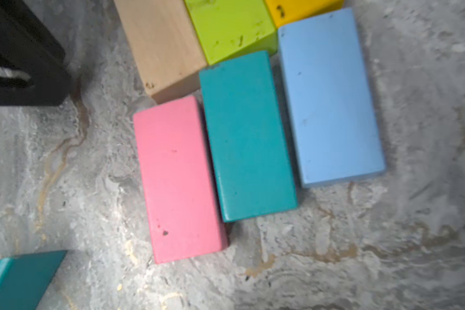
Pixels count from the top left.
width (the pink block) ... 28 millimeters
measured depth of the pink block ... 109 millimeters
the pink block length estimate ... 59 millimeters
